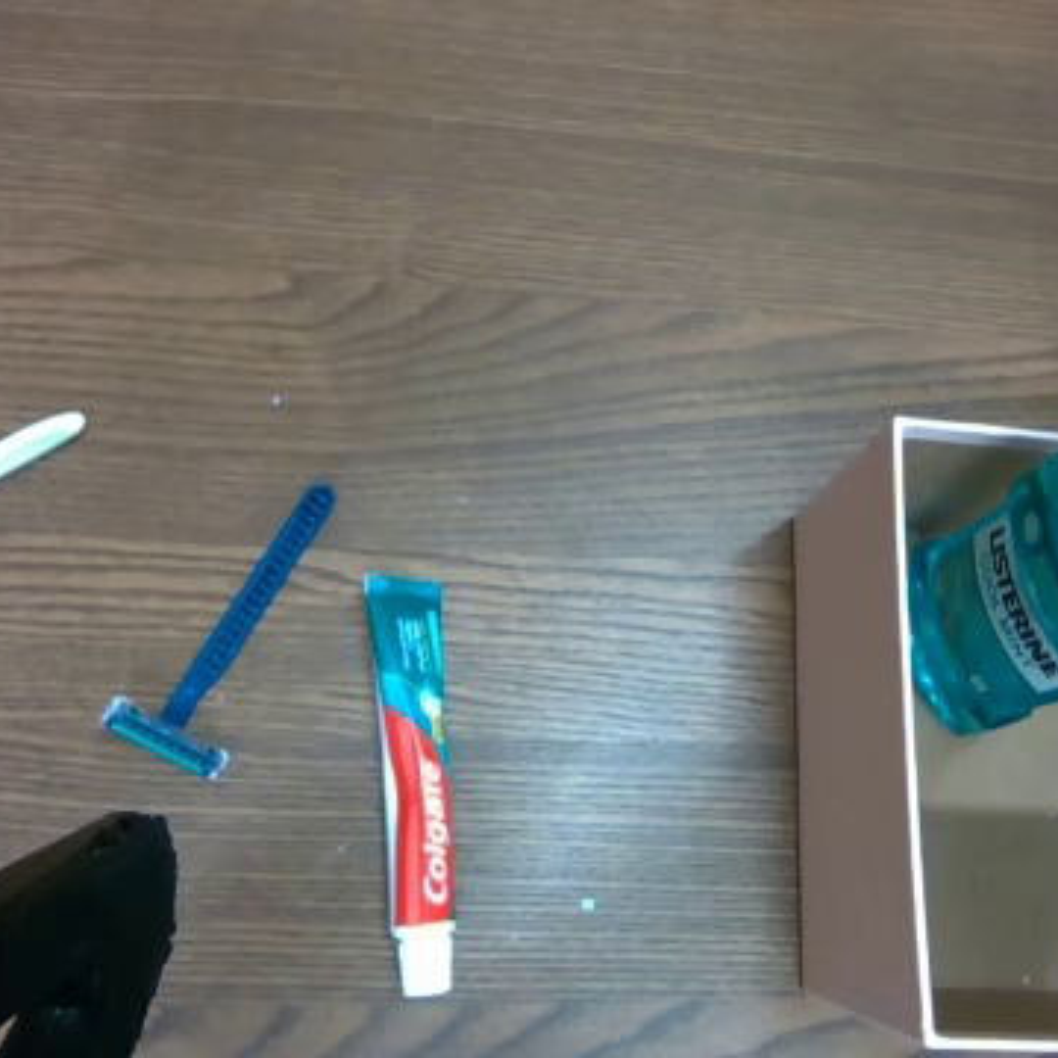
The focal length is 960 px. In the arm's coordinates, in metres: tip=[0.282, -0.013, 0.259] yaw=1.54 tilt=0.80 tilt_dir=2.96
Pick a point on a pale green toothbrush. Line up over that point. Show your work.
Pale green toothbrush: at (36, 442)
Spot straight below the gripper: (498, 863)
Gap right in the picture ≈ -0.185 m
Gap up in the picture ≈ 0.149 m
Picture right, in the arm's axes = (cos(yaw), sin(yaw)) = (cos(1.54), sin(1.54)) = (0.031, 1.000)
Picture up, in the arm's axes = (-sin(yaw), cos(yaw)) = (-1.000, 0.031)
Move = gap right · picture right + gap up · picture up = -0.185 · (0.031, 1.000) + 0.149 · (-1.000, 0.031) = (-0.155, -0.180) m
Target = tip + move = (0.282, -0.013) + (-0.155, -0.180) = (0.127, -0.193) m
Distance to move = √((-0.155)² + (-0.180)²) = 0.238 m
Lined up to begin with (within 0.02 m)? 0.238 ≥ 0.02, so no
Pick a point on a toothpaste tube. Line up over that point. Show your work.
Toothpaste tube: at (401, 601)
Spot straight below the gripper: (498, 863)
Gap right in the picture ≈ -0.042 m
Gap up in the picture ≈ 0.092 m
Picture right, in the arm's axes = (cos(yaw), sin(yaw)) = (cos(1.54), sin(1.54)) = (0.031, 1.000)
Picture up, in the arm's axes = (-sin(yaw), cos(yaw)) = (-1.000, 0.031)
Move = gap right · picture right + gap up · picture up = -0.042 · (0.031, 1.000) + 0.092 · (-1.000, 0.031) = (-0.093, -0.039) m
Target = tip + move = (0.282, -0.013) + (-0.093, -0.039) = (0.189, -0.052) m
Distance to move = √((-0.093)² + (-0.039)²) = 0.101 m
Lined up to begin with (within 0.02 m)? 0.101 ≥ 0.02, so no
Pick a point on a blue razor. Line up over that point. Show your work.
Blue razor: at (145, 730)
Spot straight below the gripper: (498, 863)
Gap right in the picture ≈ -0.126 m
Gap up in the picture ≈ 0.042 m
Picture right, in the arm's axes = (cos(yaw), sin(yaw)) = (cos(1.54), sin(1.54)) = (0.031, 1.000)
Picture up, in the arm's axes = (-sin(yaw), cos(yaw)) = (-1.000, 0.031)
Move = gap right · picture right + gap up · picture up = -0.126 · (0.031, 1.000) + 0.042 · (-1.000, 0.031) = (-0.046, -0.125) m
Target = tip + move = (0.282, -0.013) + (-0.046, -0.125) = (0.236, -0.138) m
Distance to move = √((-0.046)² + (-0.125)²) = 0.133 m
Lined up to begin with (within 0.02 m)? 0.133 ≥ 0.02, so no
